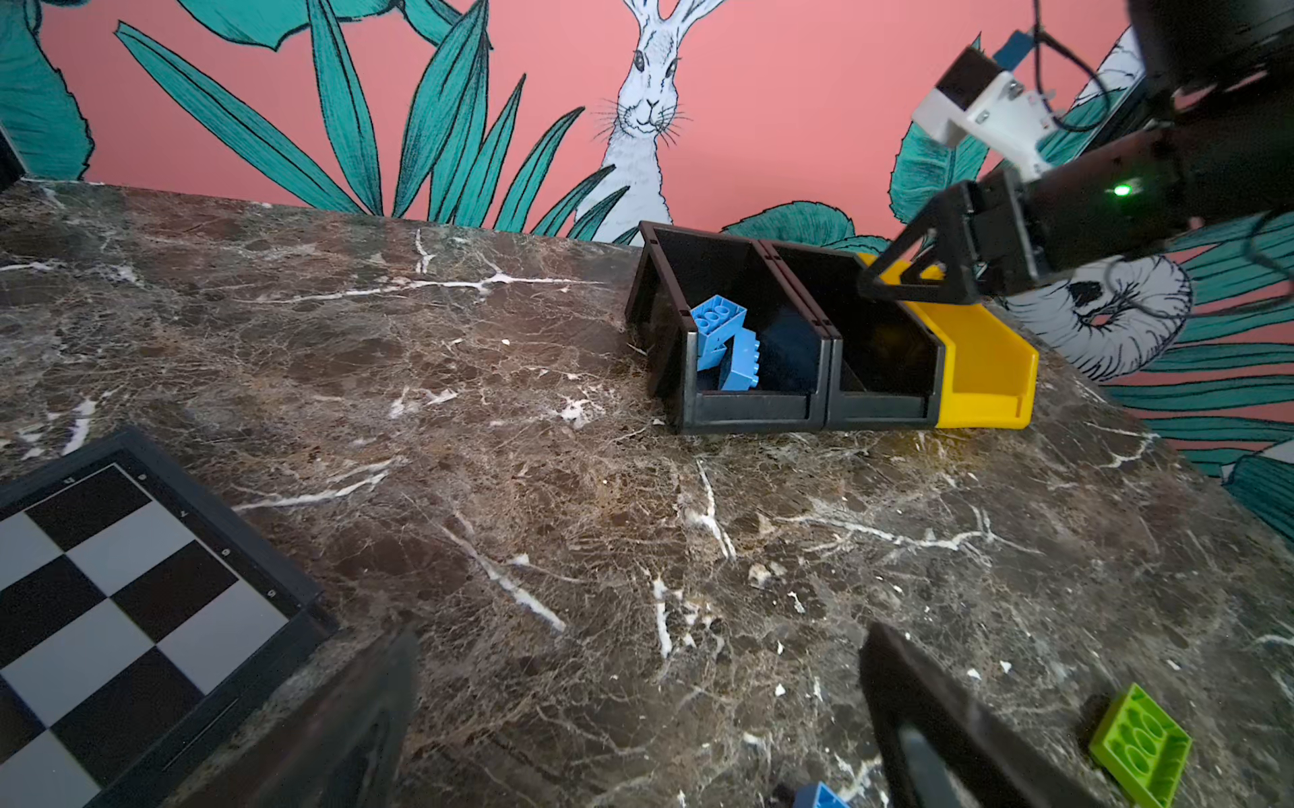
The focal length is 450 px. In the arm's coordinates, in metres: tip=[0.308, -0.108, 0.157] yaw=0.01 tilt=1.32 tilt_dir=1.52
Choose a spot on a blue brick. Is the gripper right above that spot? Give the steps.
Blue brick: at (716, 315)
Spot straight below the gripper: (545, 796)
Offset right in the image ≈ 0.096 m
Offset up in the image ≈ 0.284 m
Image right, in the arm's axes = (cos(yaw), sin(yaw)) = (cos(0.01), sin(0.01)) = (1.000, 0.010)
Image up, in the arm's axes = (-sin(yaw), cos(yaw)) = (-0.010, 1.000)
Move = offset right · image right + offset up · image up = 0.096 · (1.000, 0.010) + 0.284 · (-0.010, 1.000) = (0.093, 0.285) m
Goal = tip + move = (0.308, -0.108) + (0.093, 0.285) = (0.401, 0.177) m
Distance to move = √(0.093² + 0.285²) = 0.300 m
Lined up (within 0.02 m)? 0.300 ≥ 0.02, so no
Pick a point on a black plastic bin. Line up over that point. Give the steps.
Black plastic bin: at (694, 264)
Spot straight below the gripper: (545, 796)
Offset right in the image ≈ 0.083 m
Offset up in the image ≈ 0.354 m
Image right, in the arm's axes = (cos(yaw), sin(yaw)) = (cos(0.01), sin(0.01)) = (1.000, 0.010)
Image up, in the arm's axes = (-sin(yaw), cos(yaw)) = (-0.010, 1.000)
Move = offset right · image right + offset up · image up = 0.083 · (1.000, 0.010) + 0.354 · (-0.010, 1.000) = (0.079, 0.355) m
Goal = tip + move = (0.308, -0.108) + (0.079, 0.355) = (0.387, 0.247) m
Distance to move = √(0.079² + 0.355²) = 0.364 m
Already lined up (within 0.02 m)? 0.364 ≥ 0.02, so no
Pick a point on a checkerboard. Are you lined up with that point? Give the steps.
Checkerboard: at (141, 607)
Spot straight below the gripper: (545, 796)
Offset right in the image ≈ -0.157 m
Offset up in the image ≈ 0.040 m
Image right, in the arm's axes = (cos(yaw), sin(yaw)) = (cos(0.01), sin(0.01)) = (1.000, 0.010)
Image up, in the arm's axes = (-sin(yaw), cos(yaw)) = (-0.010, 1.000)
Move = offset right · image right + offset up · image up = -0.157 · (1.000, 0.010) + 0.040 · (-0.010, 1.000) = (-0.157, 0.038) m
Goal = tip + move = (0.308, -0.108) + (-0.157, 0.038) = (0.151, -0.070) m
Distance to move = √((-0.157)² + 0.038²) = 0.162 m
Lined up (within 0.02 m)? 0.162 ≥ 0.02, so no
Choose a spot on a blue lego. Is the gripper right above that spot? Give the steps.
Blue lego: at (738, 372)
Spot straight below the gripper: (545, 796)
Offset right in the image ≈ 0.115 m
Offset up in the image ≈ 0.242 m
Image right, in the arm's axes = (cos(yaw), sin(yaw)) = (cos(0.01), sin(0.01)) = (1.000, 0.010)
Image up, in the arm's axes = (-sin(yaw), cos(yaw)) = (-0.010, 1.000)
Move = offset right · image right + offset up · image up = 0.115 · (1.000, 0.010) + 0.242 · (-0.010, 1.000) = (0.113, 0.243) m
Goal = tip + move = (0.308, -0.108) + (0.113, 0.243) = (0.421, 0.135) m
Distance to move = √(0.113² + 0.243²) = 0.268 m
Lined up (within 0.02 m)? 0.268 ≥ 0.02, so no
